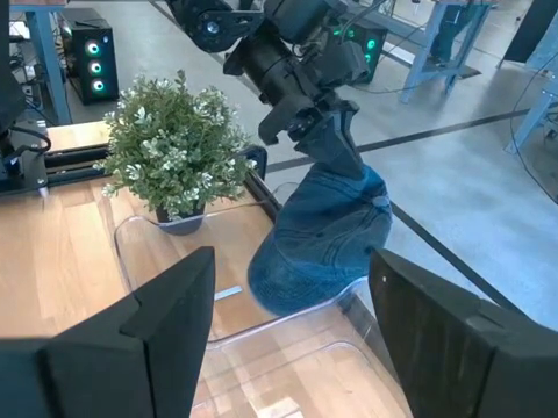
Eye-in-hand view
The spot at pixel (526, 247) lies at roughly 2079 millimetres from the camera.
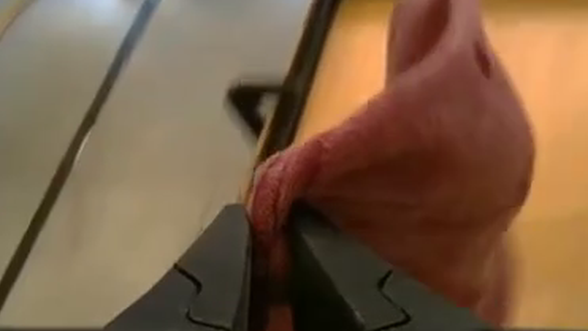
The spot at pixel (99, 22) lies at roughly 2282 millimetres from the camera.
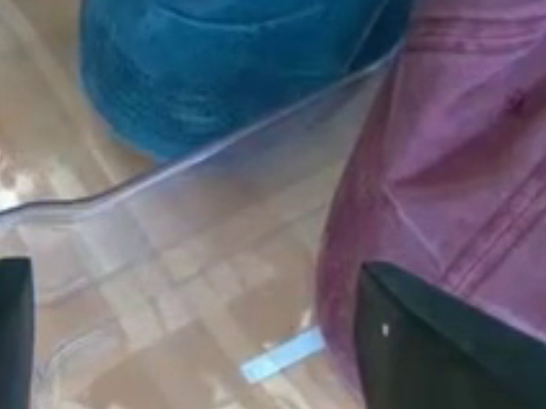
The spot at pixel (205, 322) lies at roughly 380 millimetres from the camera.
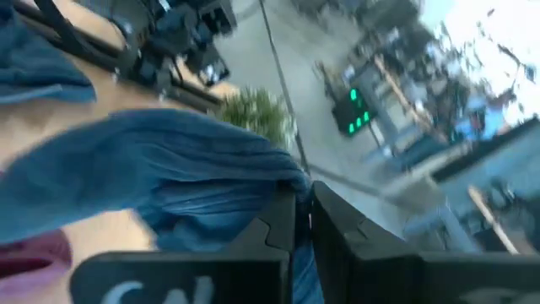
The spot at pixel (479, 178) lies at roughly 3797 millimetres from the camera.
